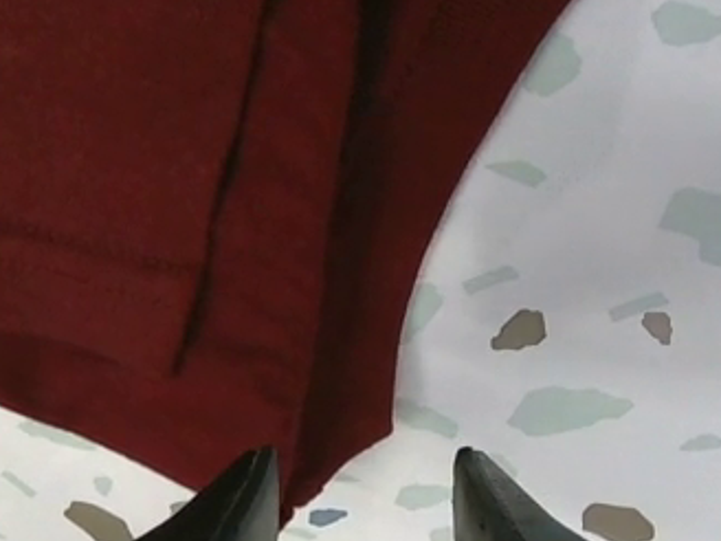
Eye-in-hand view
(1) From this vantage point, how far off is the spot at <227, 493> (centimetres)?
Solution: 11.5 centimetres.
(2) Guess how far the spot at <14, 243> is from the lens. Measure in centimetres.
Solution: 15.4 centimetres.
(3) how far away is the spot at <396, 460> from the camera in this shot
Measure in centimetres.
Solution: 19.7 centimetres.
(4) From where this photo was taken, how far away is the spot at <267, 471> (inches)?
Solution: 5.0 inches.
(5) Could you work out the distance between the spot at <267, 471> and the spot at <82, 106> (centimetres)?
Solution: 6.5 centimetres.
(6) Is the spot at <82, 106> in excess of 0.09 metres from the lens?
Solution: Yes.
